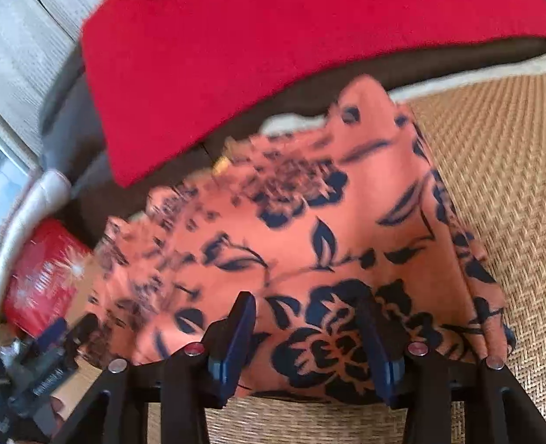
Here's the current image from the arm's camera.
1. Find the depth of point <501, 303>.
[A] 7 cm
[B] 5 cm
A
2. Please report the distance between the lens and the floral garment near <297, 245>.
[A] 8 cm
[B] 16 cm
B
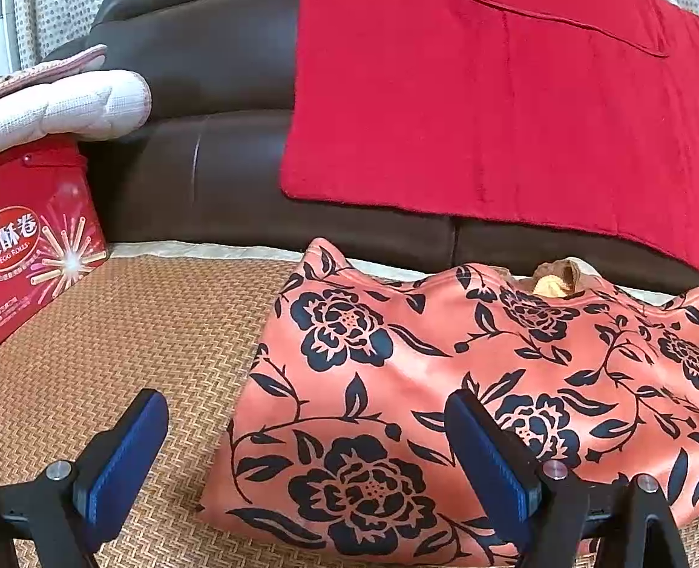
3. Find the depth of the folded floral garment near <416, 379>.
[A] 24 cm
[B] 45 cm
A
4. Please report the distance between the lens and the woven mat near <92, 359>.
[A] 53 cm
[B] 27 cm
B
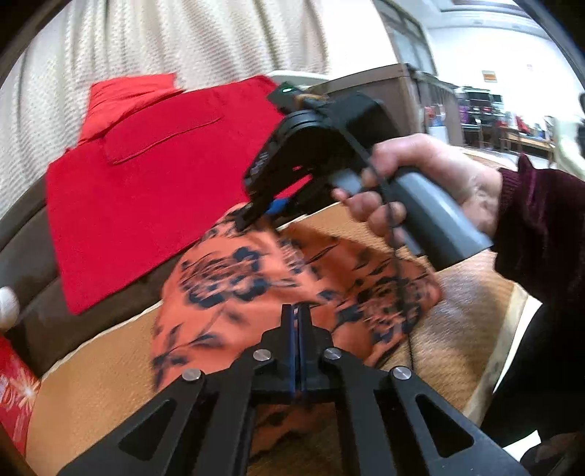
5. Find the depth of point <142, 342>.
[A] 130 cm
[B] 61 cm
[C] 275 cm
[D] 29 cm
D
6. Please report the distance between the lens and point <329, 113>.
[A] 28 cm
[B] 3 cm
[C] 6 cm
[D] 13 cm
D
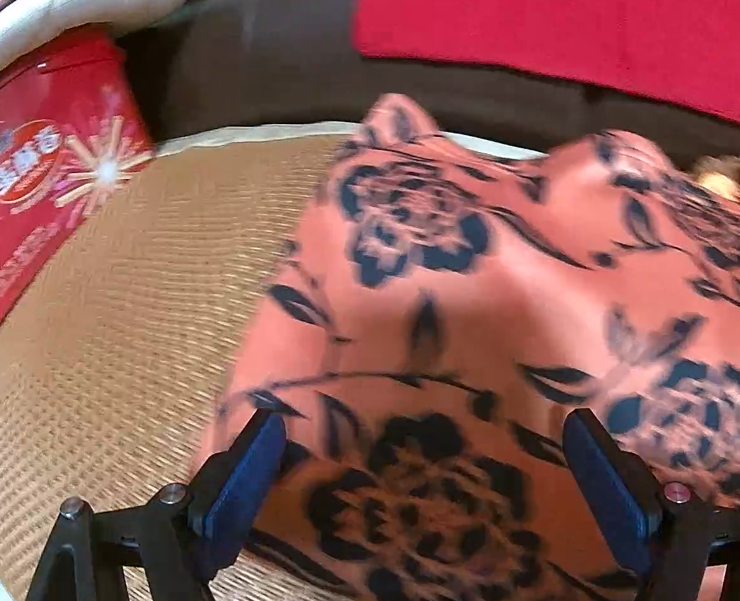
7. Find the depth of point <586, 533>.
[A] 21 cm
[B] 9 cm
B
8. Please report the distance between the lens and the woven mat near <105, 353>.
[A] 13 cm
[B] 20 cm
[C] 8 cm
[D] 30 cm
B
